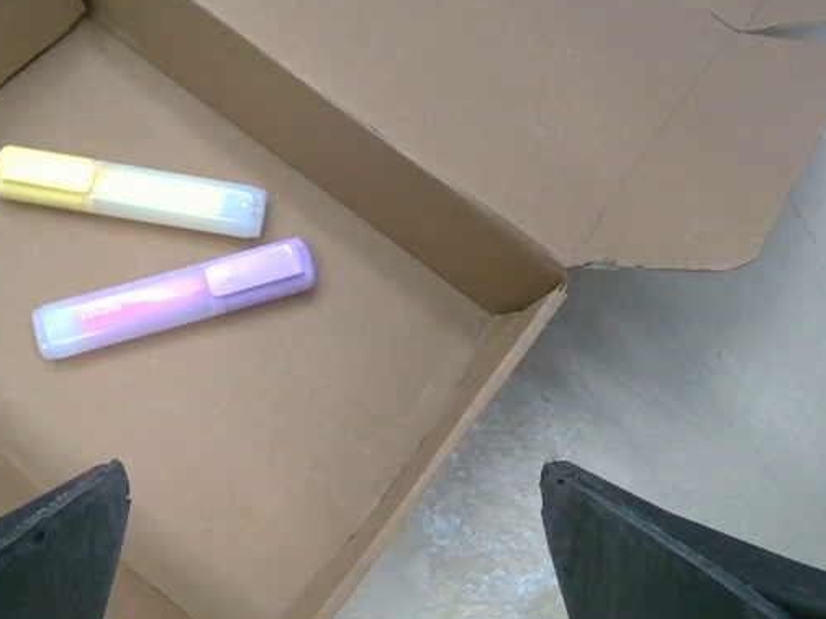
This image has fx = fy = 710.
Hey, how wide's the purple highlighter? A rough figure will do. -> About 1in.
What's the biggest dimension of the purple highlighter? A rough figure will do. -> My estimate is 5in.
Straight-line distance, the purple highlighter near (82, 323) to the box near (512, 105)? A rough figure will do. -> ~8in
